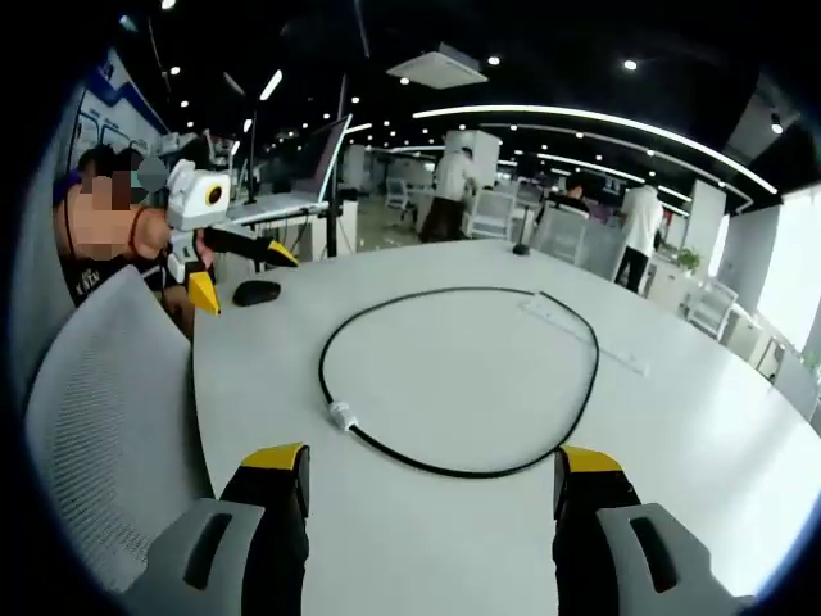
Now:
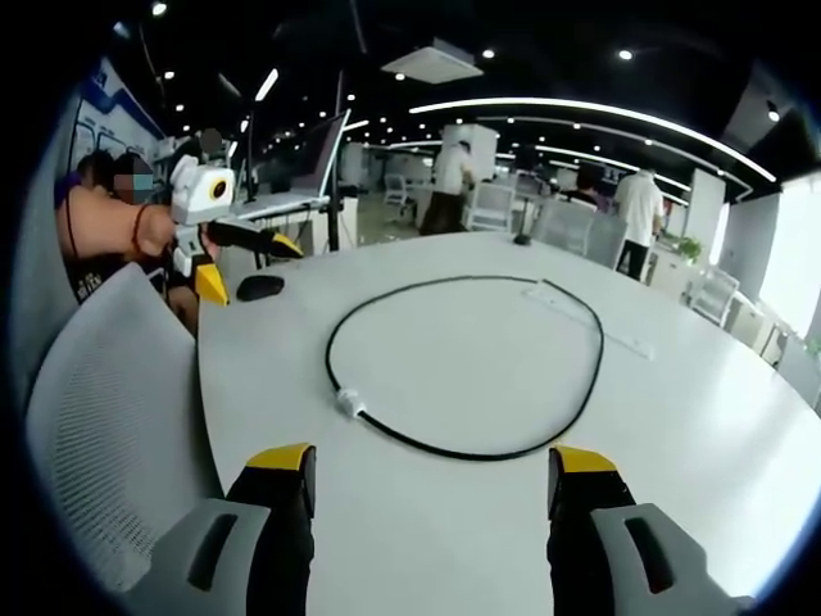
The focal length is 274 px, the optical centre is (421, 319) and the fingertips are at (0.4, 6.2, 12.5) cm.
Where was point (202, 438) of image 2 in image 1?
[195, 444]
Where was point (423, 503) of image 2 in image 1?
[413, 520]
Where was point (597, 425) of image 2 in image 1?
[589, 441]
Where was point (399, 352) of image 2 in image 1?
[394, 365]
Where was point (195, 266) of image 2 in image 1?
[188, 273]
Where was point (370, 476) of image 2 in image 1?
[360, 491]
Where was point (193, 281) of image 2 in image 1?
[186, 287]
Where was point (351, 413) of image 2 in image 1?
[343, 426]
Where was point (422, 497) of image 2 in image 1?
[412, 514]
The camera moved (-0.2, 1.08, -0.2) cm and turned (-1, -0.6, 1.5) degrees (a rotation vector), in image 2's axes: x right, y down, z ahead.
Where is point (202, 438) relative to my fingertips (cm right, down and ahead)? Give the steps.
In image 1: (195, 444)
Lens distortion: too large to triangulate
Depth: about 20.6 cm
Right of the camera: about -24.2 cm
Down from the camera: about 13.1 cm
From the fingertips = (right, down, depth) - fingertips = (-24.2, 13.1, 20.6) - (0.4, 6.2, 12.5) = (-24.6, 6.9, 8.1) cm
Between the fingers? no
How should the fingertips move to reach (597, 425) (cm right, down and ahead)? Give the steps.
In image 1: (589, 441)
Lens distortion: too large to triangulate
Depth: about 24.6 cm
Right of the camera: about 19.9 cm
Down from the camera: about 12.0 cm
From the fingertips = (right, down, depth) - fingertips = (19.9, 12.0, 24.6) - (0.4, 6.2, 12.5) = (19.5, 5.8, 12.1) cm
Between the fingers? no
